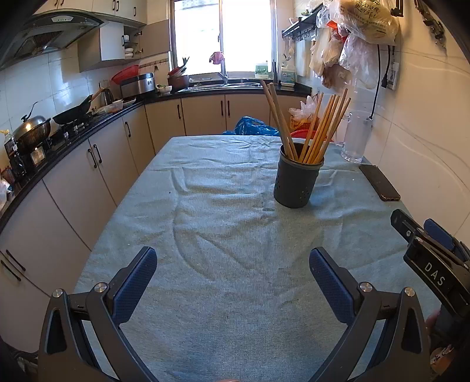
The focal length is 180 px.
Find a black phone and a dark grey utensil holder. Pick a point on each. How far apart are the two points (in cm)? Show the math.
Black phone: at (379, 182), depth: about 38.4 cm
Dark grey utensil holder: at (295, 182), depth: about 29.6 cm
Difference in the image plane: about 30.5 cm
Depth difference = 38.4 - 29.6 = 8.8 cm
Distance = sqrt(difference in the image plane^2 + depth difference^2) = sqrt(30.5^2 + 8.8^2) = 31.7 cm
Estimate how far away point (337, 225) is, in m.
0.294
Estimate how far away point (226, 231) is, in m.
0.292
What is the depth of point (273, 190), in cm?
37.5
